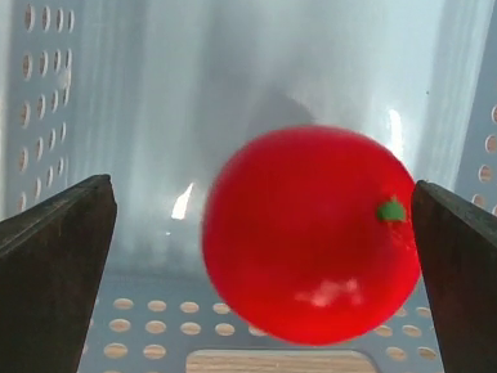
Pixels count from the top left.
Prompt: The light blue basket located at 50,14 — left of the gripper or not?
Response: Yes

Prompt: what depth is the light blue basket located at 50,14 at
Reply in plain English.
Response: Maybe 171 mm.

